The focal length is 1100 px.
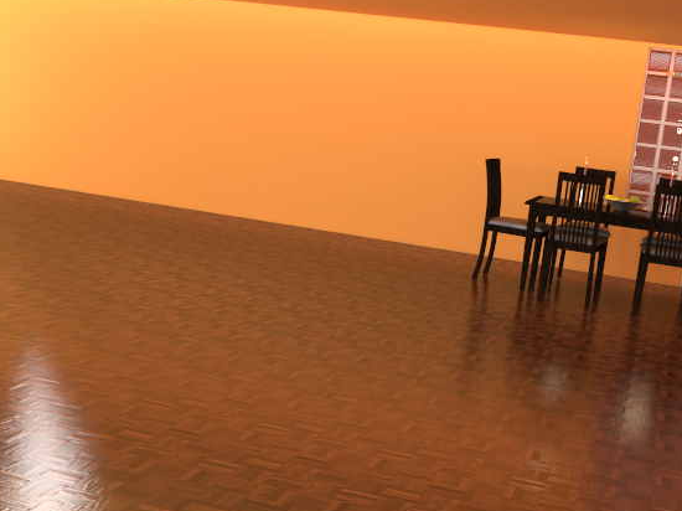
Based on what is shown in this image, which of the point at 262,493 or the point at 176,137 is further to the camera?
the point at 176,137

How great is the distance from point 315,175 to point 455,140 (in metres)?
1.18

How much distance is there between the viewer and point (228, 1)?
8.95 m

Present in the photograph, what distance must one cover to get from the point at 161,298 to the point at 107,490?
260 centimetres

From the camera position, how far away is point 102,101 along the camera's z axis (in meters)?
9.38

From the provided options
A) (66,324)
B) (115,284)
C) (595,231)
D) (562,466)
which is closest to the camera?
(562,466)

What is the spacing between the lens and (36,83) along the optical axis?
9.55 meters

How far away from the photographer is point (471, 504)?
3.13 metres

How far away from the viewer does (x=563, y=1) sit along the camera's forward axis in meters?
5.70

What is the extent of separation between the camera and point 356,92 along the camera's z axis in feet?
28.6

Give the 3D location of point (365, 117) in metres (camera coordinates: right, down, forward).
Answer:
(0.19, -1.10, 8.72)

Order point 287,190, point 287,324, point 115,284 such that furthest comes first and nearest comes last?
1. point 287,190
2. point 115,284
3. point 287,324

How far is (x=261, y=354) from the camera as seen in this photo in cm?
457

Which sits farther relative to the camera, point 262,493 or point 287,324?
point 287,324

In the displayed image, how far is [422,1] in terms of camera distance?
6.66 metres

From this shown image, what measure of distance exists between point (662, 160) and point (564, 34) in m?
1.22

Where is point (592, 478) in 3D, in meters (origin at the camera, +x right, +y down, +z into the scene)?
(0.79, 0.70, 3.48)

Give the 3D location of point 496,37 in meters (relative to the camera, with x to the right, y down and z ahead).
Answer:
(1.19, -1.66, 8.35)

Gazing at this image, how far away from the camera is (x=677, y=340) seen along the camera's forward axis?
6.00m

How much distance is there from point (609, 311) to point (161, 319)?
2.96 meters

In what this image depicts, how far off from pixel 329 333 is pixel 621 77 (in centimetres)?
403

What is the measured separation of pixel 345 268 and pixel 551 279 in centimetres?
147

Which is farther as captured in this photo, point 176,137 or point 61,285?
point 176,137
